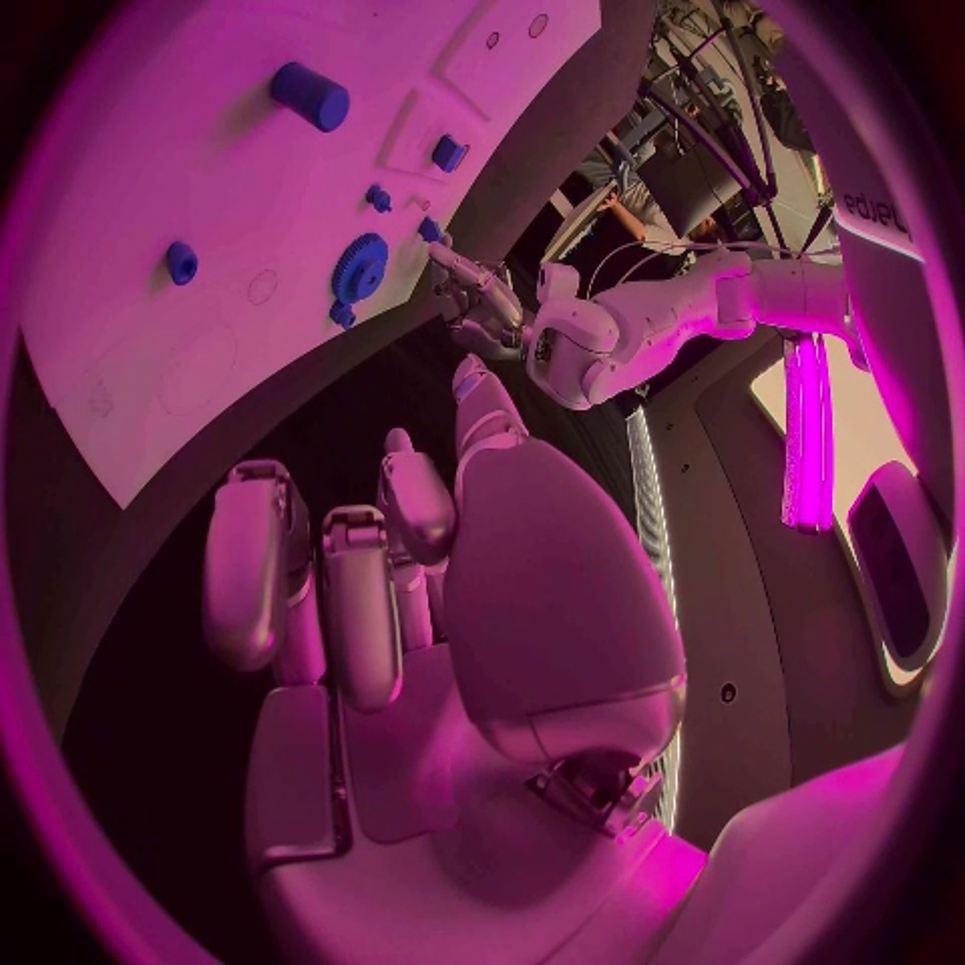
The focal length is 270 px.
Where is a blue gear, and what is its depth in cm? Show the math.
Position in the image: (360, 270)
Endpoints: (340, 300), (381, 238)
Apparent span = √((381 - 340)² + (300 - 238)²) = 74 px
Physical span ≈ 5.9 cm
Distance = focal length × physical span / apparent span = 270 × 5.9 / 74 = 21.5 cm
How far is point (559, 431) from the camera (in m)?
1.551
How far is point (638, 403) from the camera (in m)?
2.635
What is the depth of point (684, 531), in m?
1.474
